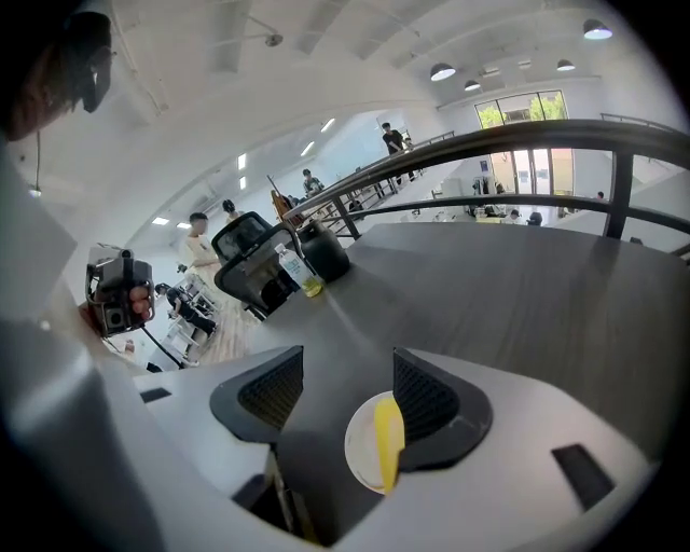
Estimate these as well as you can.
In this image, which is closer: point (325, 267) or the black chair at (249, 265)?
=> Point (325, 267).
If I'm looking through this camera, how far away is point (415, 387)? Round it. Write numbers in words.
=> Seven centimetres.
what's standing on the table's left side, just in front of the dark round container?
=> it's a clear plastic bottle with some yellowish liquid in the bottom.
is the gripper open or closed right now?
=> the gripper is open, with a gap between its two jaws.
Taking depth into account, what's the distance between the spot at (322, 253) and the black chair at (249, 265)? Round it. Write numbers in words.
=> Forty-seven centimetres.
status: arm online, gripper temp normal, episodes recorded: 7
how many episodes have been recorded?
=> 7 episodes
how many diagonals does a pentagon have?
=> a pentagon has five diagonals.
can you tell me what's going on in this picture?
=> a gripper with two black ribbed fingers is over a dark table with a yellow object on a white round dish, in a bright white room with railings, chairs and several people in the background.
